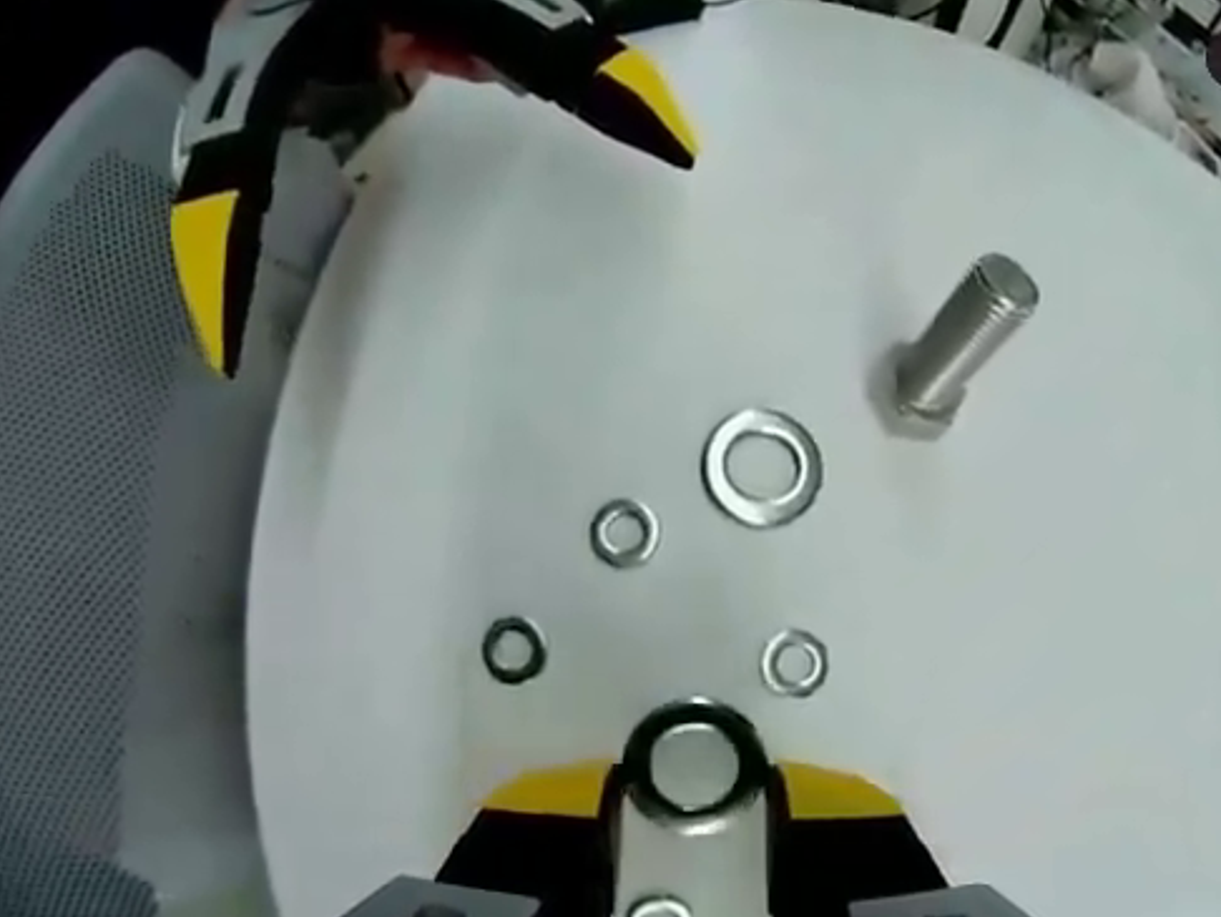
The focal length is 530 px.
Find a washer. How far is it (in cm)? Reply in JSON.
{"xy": [749, 423], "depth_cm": 16.0}
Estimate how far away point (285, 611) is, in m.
0.148
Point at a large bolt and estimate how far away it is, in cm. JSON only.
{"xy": [991, 302], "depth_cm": 9.9}
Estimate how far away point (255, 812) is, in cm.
13.2
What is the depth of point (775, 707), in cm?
14.3
